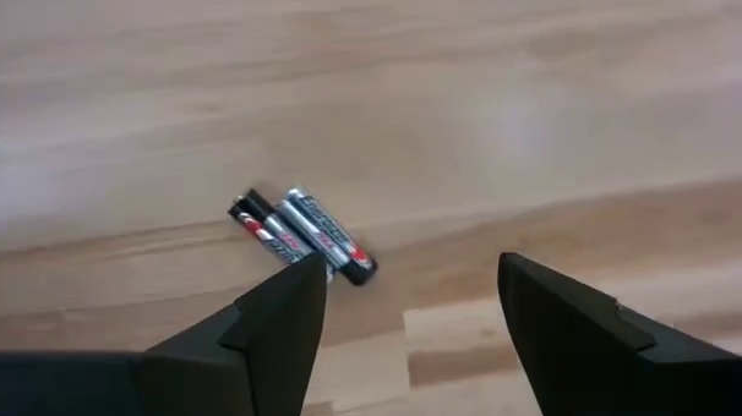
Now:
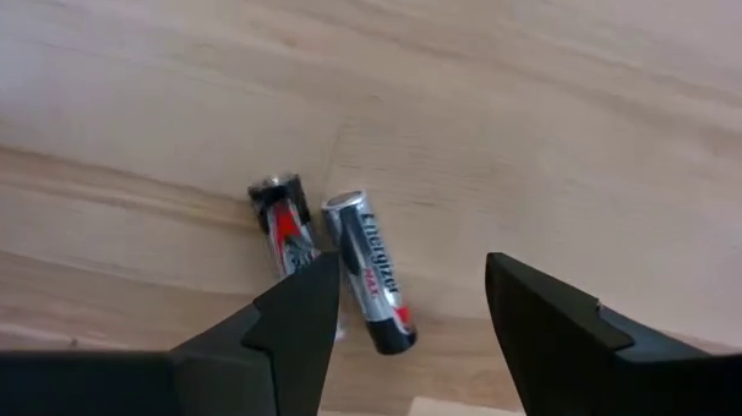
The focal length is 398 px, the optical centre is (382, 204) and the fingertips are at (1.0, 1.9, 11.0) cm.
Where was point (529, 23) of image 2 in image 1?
[354, 29]
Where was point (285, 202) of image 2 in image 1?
[251, 208]
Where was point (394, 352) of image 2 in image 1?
[364, 282]
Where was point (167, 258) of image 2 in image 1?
[199, 275]
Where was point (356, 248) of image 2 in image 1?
[306, 221]
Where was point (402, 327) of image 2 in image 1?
[362, 263]
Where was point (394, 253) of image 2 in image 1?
[340, 215]
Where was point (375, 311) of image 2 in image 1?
[338, 258]
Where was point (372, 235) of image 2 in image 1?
[314, 209]
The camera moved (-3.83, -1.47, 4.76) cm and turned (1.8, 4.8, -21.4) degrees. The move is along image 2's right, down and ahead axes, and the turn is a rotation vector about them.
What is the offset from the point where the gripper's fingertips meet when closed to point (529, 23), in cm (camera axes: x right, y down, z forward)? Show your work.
In image 1: (354, 29)
Lens distortion: small
Without the rotation = (354, 29) rotated by (-1.8, -4.8, 21.4) degrees = (385, 39)
Parallax in x = 385 - 529 = -144 px
Pixels from centre = 385 - 382 = 3 px
Depth = (focal length · move right - pixels from centre · move ahead) / parallax = (398 · (-3.83) - 3 · 4.76) / (-144) = (-1524.34 - 14.28) / (-144) = -1538.62 / (-144) = 10.7 cm
Right of the camera = (x - centre x) · depth / focal length = (529 - 382) · 10.7 / 398 = 4.0 cm
Down from the camera = (y - centre y) · depth / focal length = (23 - 204) · 10.7 / 398 = -4.9 cm
Offset = (right, down, depth) - fingertips = (4.0, -4.9, 10.7) - (1.0, 1.9, 11.0) = (3.0, -6.8, -0.3) cm
Would the fingertips close on that exact spot? no
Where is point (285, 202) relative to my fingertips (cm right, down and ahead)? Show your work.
In image 1: (251, 208)
Lens distortion: small
Without the rotation = (251, 208) rotated by (-1.8, -4.8, 21.4) degrees = (219, 165)
Parallax in x = 219 - 285 = -66 px
Pixels from centre = 219 - 382 = -163 px
Depth = (focal length · move right - pixels from centre · move ahead) / parallax = (398 · (-3.83) - (-163) · 4.76) / (-66) = (-1524.34 - (-775.88)) / (-66) = -748.46 / (-66) = 11.3 cm
Right of the camera = (x - centre x) · depth / focal length = (285 - 382) · 11.3 / 398 = -2.8 cm
Down from the camera = (y - centre y) · depth / focal length = (202 - 204) · 11.3 / 398 = -0.1 cm
Offset = (right, down, depth) - fingertips = (-2.8, -0.1, 11.3) - (1.0, 1.9, 11.0) = (-3.8, -2.0, 0.3) cm
Would the fingertips close on that exact spot? maybe
